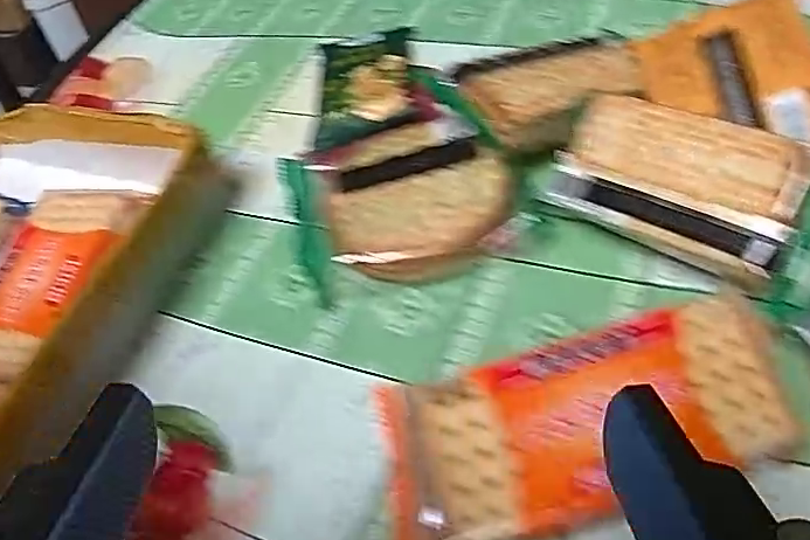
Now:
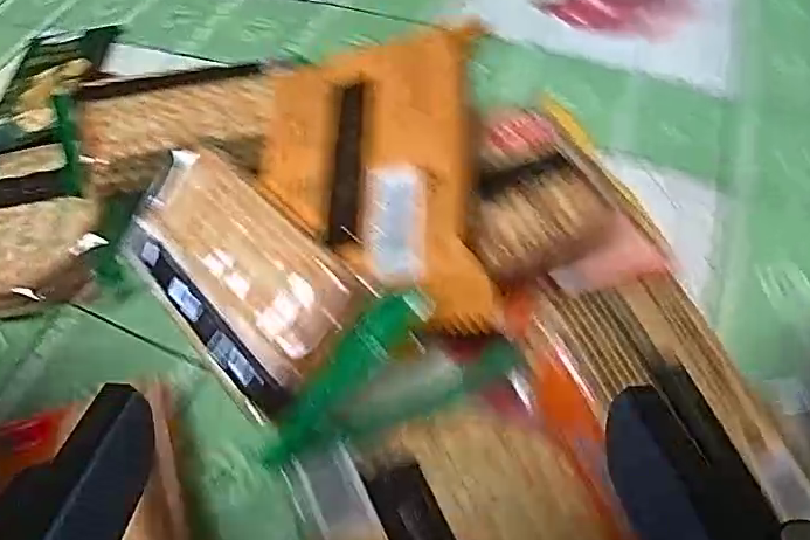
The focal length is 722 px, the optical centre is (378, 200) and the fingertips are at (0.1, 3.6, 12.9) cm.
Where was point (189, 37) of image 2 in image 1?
[485, 31]
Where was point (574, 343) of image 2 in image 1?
out of view
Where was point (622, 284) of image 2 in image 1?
out of view
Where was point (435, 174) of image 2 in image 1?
out of view
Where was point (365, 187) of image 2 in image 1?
[762, 112]
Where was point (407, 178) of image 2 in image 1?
[796, 98]
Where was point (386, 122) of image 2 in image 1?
[761, 60]
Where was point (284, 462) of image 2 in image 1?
[785, 327]
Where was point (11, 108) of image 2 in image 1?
[339, 102]
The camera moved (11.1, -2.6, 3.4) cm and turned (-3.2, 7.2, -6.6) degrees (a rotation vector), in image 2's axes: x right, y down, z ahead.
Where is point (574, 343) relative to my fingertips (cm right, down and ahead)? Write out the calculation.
In image 1: out of view, so can't triangulate
Depth by eye ≈ 16.8 cm
Right of the camera ≈ 4.7 cm
Down from the camera ≈ 3.5 cm
Offset = (right, down, depth) − fingertips = (4.7, 3.5, 16.8) − (0.1, 3.6, 12.9) = (4.6, -0.1, 3.9) cm
If I closed now, would that point be between the fingertips? no
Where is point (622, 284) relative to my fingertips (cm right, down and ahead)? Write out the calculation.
In image 1: out of view, so can't triangulate
Depth by eye ≈ 18.8 cm
Right of the camera ≈ 6.6 cm
Down from the camera ≈ 2.3 cm
Offset = (right, down, depth) − fingertips = (6.6, 2.3, 18.8) − (0.1, 3.6, 12.9) = (6.5, -1.3, 5.9) cm
If I closed now, would that point be between the fingertips? no
